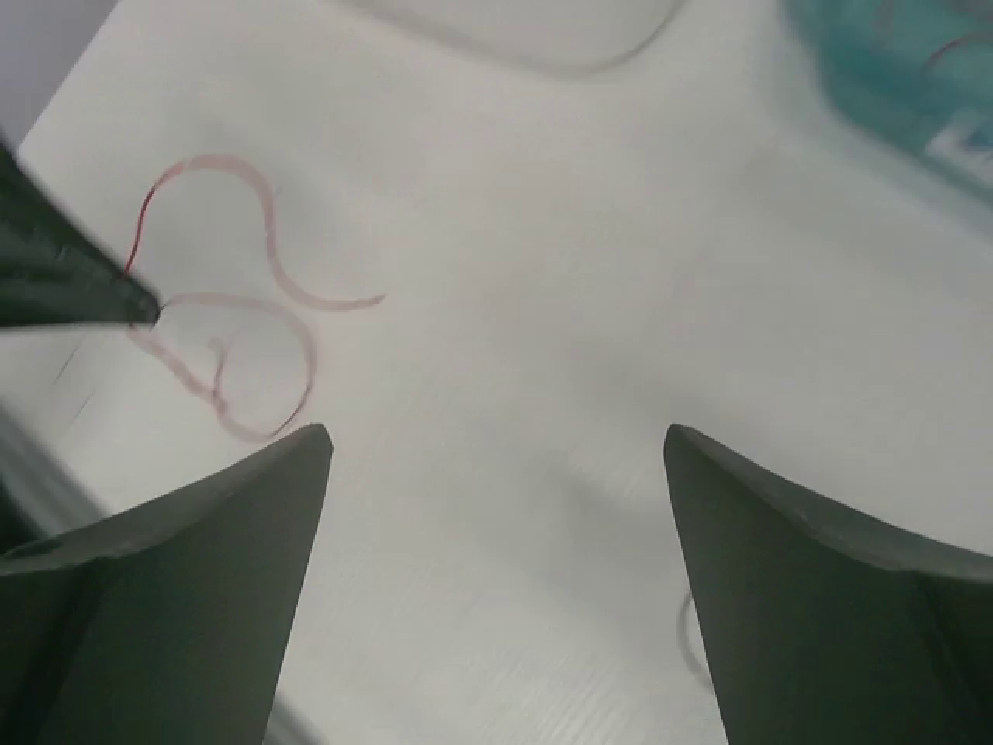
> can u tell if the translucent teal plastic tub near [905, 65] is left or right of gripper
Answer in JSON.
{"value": "right"}
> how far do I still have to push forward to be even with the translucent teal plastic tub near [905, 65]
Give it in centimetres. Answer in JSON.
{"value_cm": 30.1}
